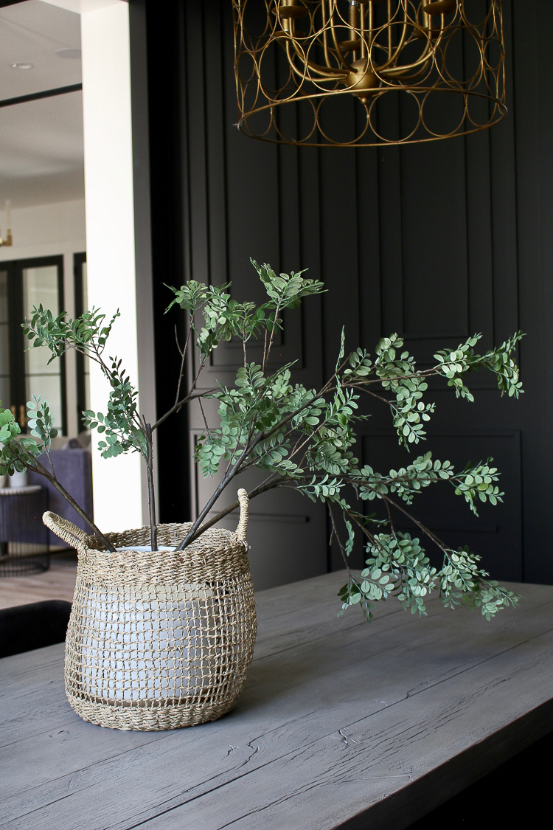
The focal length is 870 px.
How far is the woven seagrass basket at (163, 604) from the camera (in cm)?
109.8
